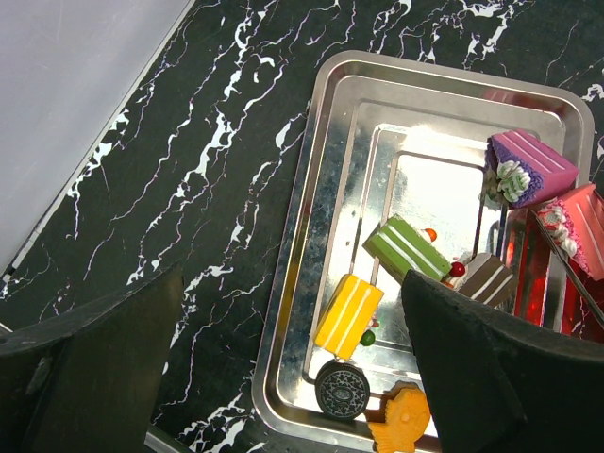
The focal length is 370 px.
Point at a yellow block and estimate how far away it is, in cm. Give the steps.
Pixel: (355, 299)
Edge pixels: (329, 351), (364, 281)
Span in the image = sqrt((364 - 329)^2 + (351 - 281)^2) = 78 px
True span ≈ 6.3 cm
Distance from the camera = focal length * true span / span in the image = 370 * 6.3 / 78 = 29.9 cm
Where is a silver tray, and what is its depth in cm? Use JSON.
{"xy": [399, 129], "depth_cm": 34.7}
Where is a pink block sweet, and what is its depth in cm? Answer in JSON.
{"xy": [533, 174], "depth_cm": 29.5}
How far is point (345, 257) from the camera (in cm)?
33.3
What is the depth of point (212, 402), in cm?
32.0
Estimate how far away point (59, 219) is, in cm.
34.3
